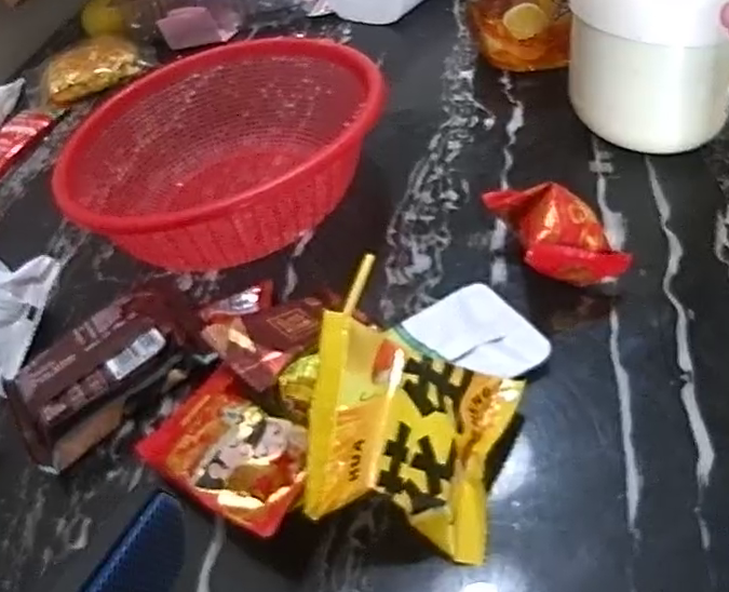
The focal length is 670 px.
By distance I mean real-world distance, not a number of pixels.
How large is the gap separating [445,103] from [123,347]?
251 mm

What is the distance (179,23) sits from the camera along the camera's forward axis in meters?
0.514

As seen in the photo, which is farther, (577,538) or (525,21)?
(525,21)

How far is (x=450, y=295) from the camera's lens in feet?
0.944

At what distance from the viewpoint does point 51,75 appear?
1.678 ft

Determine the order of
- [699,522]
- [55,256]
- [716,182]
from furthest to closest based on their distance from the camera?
[55,256]
[716,182]
[699,522]

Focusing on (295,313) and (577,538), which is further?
(295,313)

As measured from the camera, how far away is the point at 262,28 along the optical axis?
0.541m

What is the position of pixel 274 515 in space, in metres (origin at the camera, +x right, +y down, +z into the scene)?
(-0.030, 0.070, 0.206)

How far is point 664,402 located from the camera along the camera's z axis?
0.785 ft

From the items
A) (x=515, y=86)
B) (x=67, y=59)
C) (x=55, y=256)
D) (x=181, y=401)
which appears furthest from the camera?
(x=67, y=59)

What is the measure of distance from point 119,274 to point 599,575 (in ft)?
0.912

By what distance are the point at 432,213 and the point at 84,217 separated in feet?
0.562

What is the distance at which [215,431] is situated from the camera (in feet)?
0.769

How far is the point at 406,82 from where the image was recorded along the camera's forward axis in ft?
1.429

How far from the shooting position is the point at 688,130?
1.046ft

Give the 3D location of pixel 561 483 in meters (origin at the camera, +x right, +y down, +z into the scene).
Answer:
(0.070, 0.068, 0.226)

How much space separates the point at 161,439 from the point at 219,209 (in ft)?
0.312

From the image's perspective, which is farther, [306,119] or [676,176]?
[306,119]

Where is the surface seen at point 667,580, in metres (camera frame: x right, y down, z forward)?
(0.099, 0.097, 0.192)

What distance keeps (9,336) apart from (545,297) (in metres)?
0.264

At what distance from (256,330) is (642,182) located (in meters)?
0.215

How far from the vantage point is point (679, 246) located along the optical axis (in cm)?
29.4
